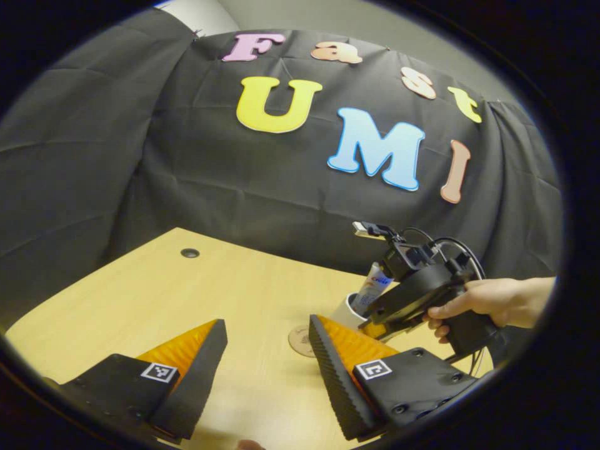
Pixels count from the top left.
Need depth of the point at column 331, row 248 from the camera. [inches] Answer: 33.6 inches.
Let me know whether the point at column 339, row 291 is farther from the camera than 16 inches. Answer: Yep.
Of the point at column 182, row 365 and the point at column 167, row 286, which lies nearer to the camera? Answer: The point at column 182, row 365.
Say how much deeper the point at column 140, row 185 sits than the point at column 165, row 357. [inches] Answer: 29.3 inches.
